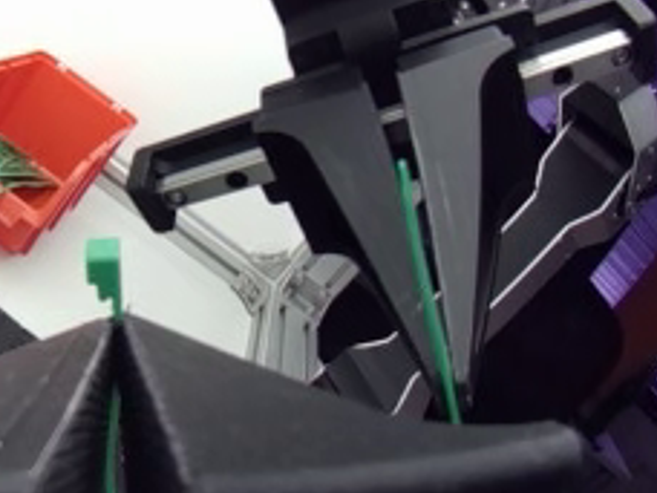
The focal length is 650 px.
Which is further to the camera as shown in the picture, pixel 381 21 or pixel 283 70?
pixel 283 70

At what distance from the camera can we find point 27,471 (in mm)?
41

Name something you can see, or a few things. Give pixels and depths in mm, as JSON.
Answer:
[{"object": "red box", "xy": [41, 119], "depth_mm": 673}]

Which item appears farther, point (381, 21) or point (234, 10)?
point (234, 10)

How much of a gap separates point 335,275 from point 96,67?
416mm

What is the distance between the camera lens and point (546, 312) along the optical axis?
4.840ft

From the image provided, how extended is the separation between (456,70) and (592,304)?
1541 mm

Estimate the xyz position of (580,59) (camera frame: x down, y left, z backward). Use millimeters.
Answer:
(-47, -73, -168)

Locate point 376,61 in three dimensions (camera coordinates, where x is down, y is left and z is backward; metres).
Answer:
(-0.048, -0.014, -0.171)

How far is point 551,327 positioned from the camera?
1471 mm

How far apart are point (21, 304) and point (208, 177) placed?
0.405m

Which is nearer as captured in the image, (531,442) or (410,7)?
(531,442)

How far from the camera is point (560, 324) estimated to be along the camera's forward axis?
4.860 ft

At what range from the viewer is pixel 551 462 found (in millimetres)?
46

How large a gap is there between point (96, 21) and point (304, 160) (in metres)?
0.717

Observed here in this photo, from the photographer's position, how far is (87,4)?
756 mm

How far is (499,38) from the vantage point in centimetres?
15.2

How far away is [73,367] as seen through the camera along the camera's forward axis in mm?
76
